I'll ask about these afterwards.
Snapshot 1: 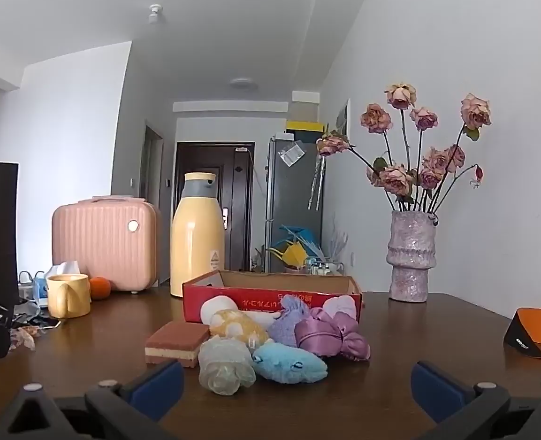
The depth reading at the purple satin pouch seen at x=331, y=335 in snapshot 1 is 0.414m.
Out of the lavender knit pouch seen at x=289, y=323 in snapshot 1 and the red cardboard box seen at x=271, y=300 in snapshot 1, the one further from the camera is the red cardboard box.
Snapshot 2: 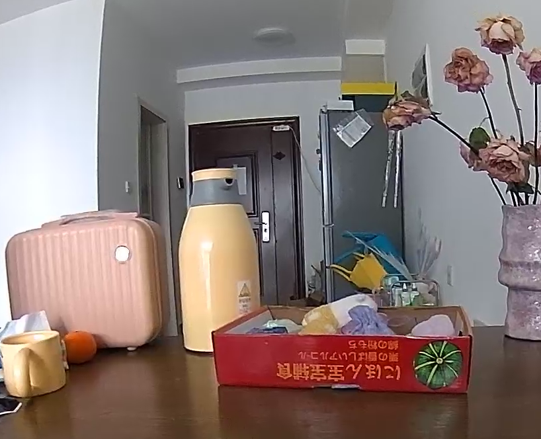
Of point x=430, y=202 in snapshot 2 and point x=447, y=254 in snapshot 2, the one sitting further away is point x=430, y=202 in snapshot 2.
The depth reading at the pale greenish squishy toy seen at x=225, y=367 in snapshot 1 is 0.337m.
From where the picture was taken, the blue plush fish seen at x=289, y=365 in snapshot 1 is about 0.361m away.
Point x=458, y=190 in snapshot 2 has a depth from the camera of 1.976m.
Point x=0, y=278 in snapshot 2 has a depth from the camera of 3.103m.
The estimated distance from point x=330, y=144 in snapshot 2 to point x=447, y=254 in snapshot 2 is 1.467m.
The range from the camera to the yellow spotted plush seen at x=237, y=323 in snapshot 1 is 0.451m.
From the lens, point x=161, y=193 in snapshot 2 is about 4.573m away.
